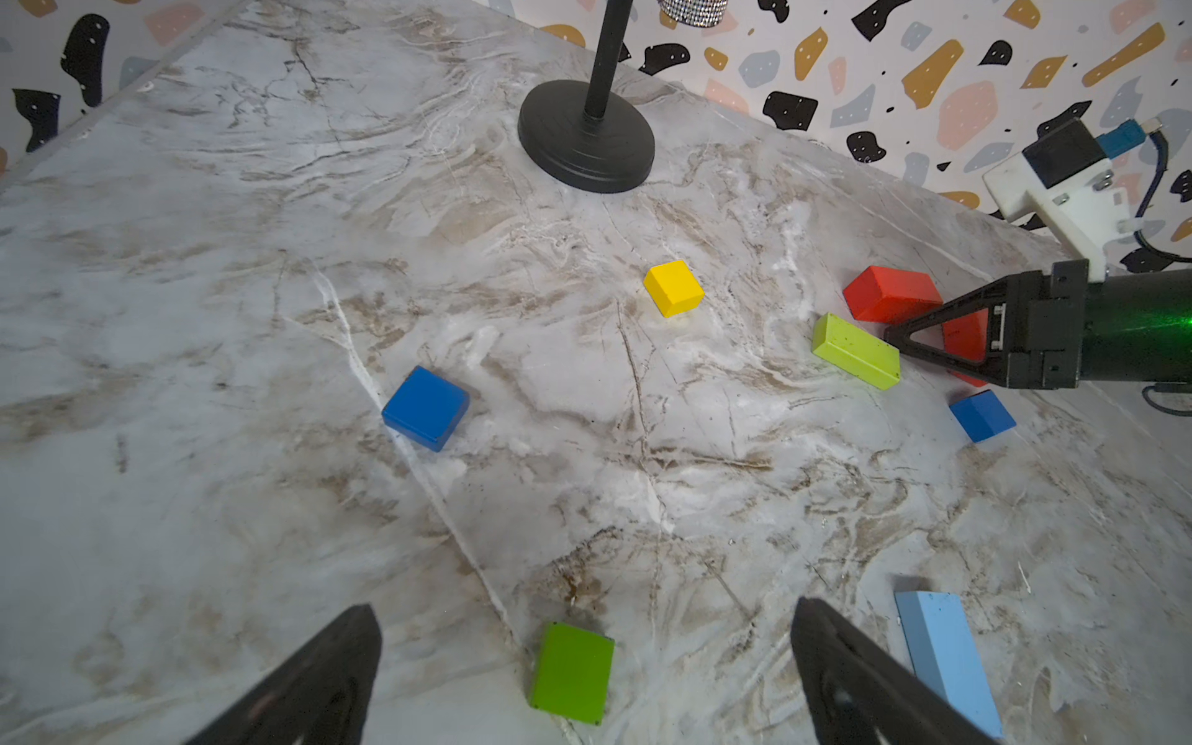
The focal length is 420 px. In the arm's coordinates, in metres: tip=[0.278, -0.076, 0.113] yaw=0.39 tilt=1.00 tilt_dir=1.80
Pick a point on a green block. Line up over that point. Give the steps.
Green block: pixel (570, 672)
Where the gripper would land: (523, 641)
Offset right in the image ≈ 0.018 m
Offset up in the image ≈ -0.011 m
Image right, in the arm's axes = (cos(yaw), sin(yaw)) = (cos(0.39), sin(0.39)) = (0.925, 0.380)
Image up, in the arm's axes = (-sin(yaw), cos(yaw)) = (-0.380, 0.925)
Move = offset right × image right + offset up × image up = 0.018 × (0.925, 0.380) + (-0.011) × (-0.380, 0.925) = (0.021, -0.003) m
Goal = tip + move = (0.278, -0.076) + (0.021, -0.003) = (0.299, -0.079) m
Length of the move = √(0.021² + (-0.003)²) = 0.021 m
Lined up already (within 0.02 m)? 0.021 ≥ 0.02, so no
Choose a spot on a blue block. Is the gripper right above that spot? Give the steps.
Blue block: pixel (426, 407)
Where the gripper would land: (523, 641)
Offset right in the image ≈ -0.056 m
Offset up in the image ≈ 0.093 m
Image right, in the arm's axes = (cos(yaw), sin(yaw)) = (cos(0.39), sin(0.39)) = (0.925, 0.380)
Image up, in the arm's axes = (-sin(yaw), cos(yaw)) = (-0.380, 0.925)
Move = offset right × image right + offset up × image up = -0.056 × (0.925, 0.380) + 0.093 × (-0.380, 0.925) = (-0.087, 0.065) m
Goal = tip + move = (0.278, -0.076) + (-0.087, 0.065) = (0.191, -0.011) m
Length of the move = √((-0.087)² + 0.065²) = 0.109 m
Lined up (within 0.02 m)? 0.109 ≥ 0.02, so no
